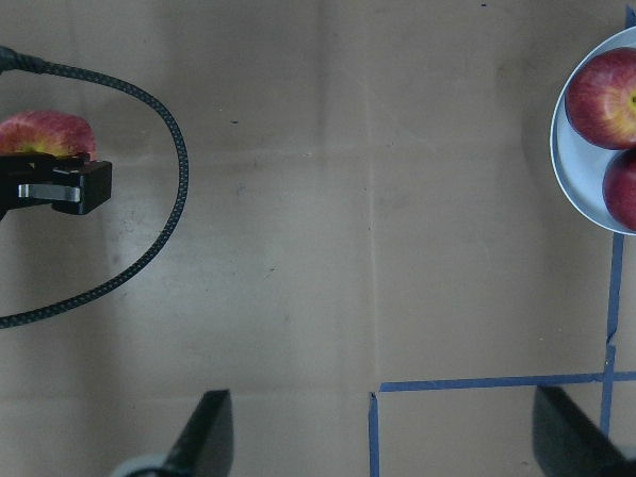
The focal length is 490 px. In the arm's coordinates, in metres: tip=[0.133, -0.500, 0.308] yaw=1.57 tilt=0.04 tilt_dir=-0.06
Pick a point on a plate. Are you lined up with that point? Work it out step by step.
Plate: pixel (581, 162)
Spot straight below the gripper: (359, 240)
Gap right in the picture ≈ 0.198 m
Gap up in the picture ≈ 0.066 m
Picture right, in the arm's axes = (cos(yaw), sin(yaw)) = (cos(1.57), sin(1.57)) = (0.001, 1.000)
Picture up, in the arm's axes = (-sin(yaw), cos(yaw)) = (-1.000, 0.001)
Move = gap right × picture right + gap up × picture up = 0.198 × (0.001, 1.000) + 0.066 × (-1.000, 0.001) = (-0.066, 0.198) m
Target = tip + move = (0.133, -0.500) + (-0.066, 0.198) = (0.067, -0.302) m
Distance to move = √((-0.066)² + 0.198²) = 0.209 m
Lined up (within 0.02 m)? 0.209 ≥ 0.02, so no
